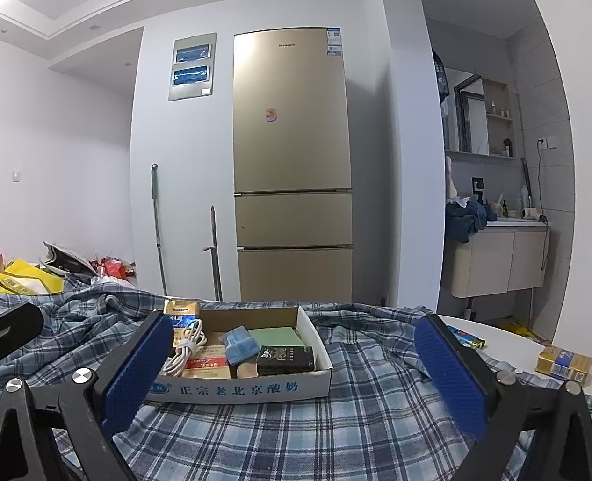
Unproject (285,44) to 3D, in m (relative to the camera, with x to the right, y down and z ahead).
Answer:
(-0.049, -0.924, 1.126)

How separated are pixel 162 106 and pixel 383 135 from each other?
1.470 m

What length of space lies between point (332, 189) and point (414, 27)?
1.033 meters

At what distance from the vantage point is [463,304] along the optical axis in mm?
1742

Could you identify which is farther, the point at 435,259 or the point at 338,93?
the point at 435,259

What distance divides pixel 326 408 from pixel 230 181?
163.2 cm

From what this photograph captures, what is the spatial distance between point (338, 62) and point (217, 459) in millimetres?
1413

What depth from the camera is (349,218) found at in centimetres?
125.2

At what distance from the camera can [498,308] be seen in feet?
5.811

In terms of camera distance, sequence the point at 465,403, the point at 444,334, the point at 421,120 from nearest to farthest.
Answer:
1. the point at 465,403
2. the point at 444,334
3. the point at 421,120

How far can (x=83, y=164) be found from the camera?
8.086 feet

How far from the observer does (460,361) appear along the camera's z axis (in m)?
0.076

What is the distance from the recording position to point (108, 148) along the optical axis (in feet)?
9.184

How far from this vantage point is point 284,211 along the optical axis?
4.122ft

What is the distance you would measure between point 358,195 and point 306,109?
69.4 centimetres

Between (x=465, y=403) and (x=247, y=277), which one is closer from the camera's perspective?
(x=465, y=403)

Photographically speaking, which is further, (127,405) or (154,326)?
(154,326)

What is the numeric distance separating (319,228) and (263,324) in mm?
853

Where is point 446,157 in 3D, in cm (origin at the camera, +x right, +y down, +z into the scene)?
(77.2, -41.9, 128.0)

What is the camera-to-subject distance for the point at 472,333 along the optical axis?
39.0 cm

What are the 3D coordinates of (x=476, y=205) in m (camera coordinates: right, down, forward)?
(0.935, -0.175, 1.272)

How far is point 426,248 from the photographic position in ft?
4.330

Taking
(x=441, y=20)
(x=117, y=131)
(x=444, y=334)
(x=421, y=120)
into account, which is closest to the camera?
(x=444, y=334)
